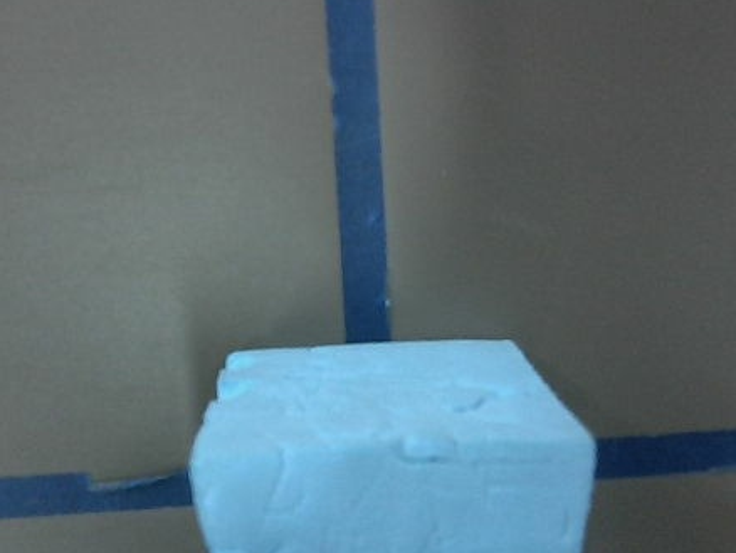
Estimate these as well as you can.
<question>In this image, is the point at [89, 199] over 8 cm away from the camera? Answer yes or no.</question>
<answer>Yes</answer>
<question>which one is more distant the point at [725, 210] or the point at [284, 513]</question>
<answer>The point at [725, 210]</answer>
<question>Depth check: which is nearer the camera, the point at [212, 552] or the point at [130, 105]?</question>
<answer>The point at [212, 552]</answer>
<question>Tell me the distance between the camera and the point at [610, 442]. I need it in centimeters.</question>
<answer>Approximately 17.9 cm</answer>
